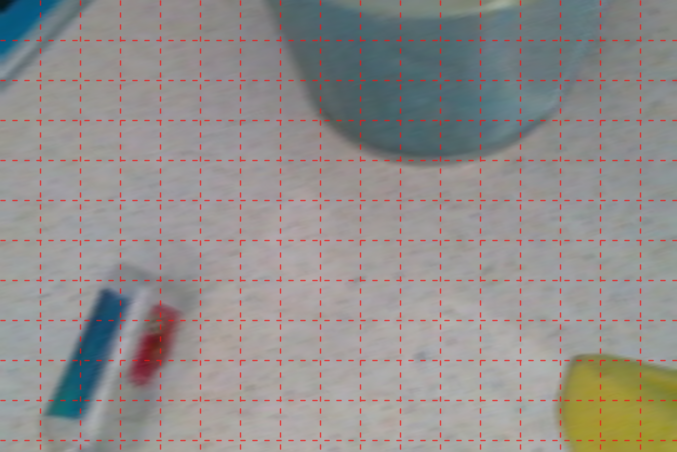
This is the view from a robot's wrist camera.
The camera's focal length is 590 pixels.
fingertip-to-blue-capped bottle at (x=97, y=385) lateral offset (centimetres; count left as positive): 10.5
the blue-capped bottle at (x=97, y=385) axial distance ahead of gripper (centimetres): 20.0
